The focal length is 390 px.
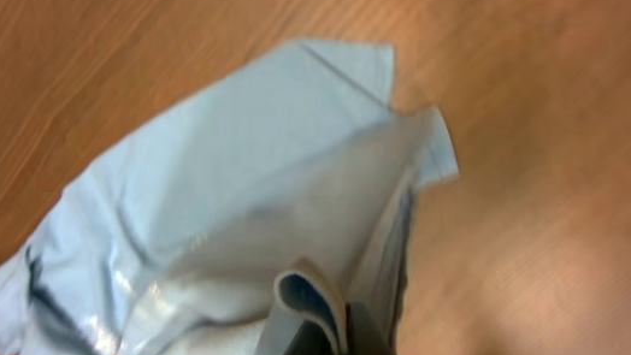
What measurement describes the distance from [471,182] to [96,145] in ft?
1.21

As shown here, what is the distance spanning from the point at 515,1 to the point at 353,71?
0.14 metres

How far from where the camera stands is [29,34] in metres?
0.40

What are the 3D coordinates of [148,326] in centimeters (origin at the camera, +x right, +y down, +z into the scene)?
(-18.3, 16.4, 43.8)

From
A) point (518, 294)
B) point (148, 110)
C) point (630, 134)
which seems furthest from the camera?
point (148, 110)

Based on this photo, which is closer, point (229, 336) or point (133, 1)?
point (133, 1)

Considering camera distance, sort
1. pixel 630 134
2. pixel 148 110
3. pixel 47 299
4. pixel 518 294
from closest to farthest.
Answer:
pixel 630 134
pixel 518 294
pixel 148 110
pixel 47 299

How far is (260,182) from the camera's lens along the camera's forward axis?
379 millimetres

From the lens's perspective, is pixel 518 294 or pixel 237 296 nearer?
pixel 518 294

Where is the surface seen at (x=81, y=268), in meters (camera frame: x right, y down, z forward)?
(-0.258, 0.101, 0.444)

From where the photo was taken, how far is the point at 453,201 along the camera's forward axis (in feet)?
1.13

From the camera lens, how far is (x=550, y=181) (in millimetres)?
324

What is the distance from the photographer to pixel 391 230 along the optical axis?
0.36 metres

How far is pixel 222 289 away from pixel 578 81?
0.38 metres

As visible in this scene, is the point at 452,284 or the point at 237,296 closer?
the point at 452,284

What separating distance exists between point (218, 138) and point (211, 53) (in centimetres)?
7.9

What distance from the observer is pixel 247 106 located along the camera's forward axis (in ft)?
1.20

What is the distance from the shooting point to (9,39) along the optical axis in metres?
0.41

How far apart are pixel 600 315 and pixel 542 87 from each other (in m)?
0.21

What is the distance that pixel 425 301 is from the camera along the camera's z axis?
36.9 cm

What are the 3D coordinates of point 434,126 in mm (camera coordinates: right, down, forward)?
(104, -44, 335)

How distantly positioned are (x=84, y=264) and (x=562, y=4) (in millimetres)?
527

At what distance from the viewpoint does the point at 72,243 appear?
1.444ft
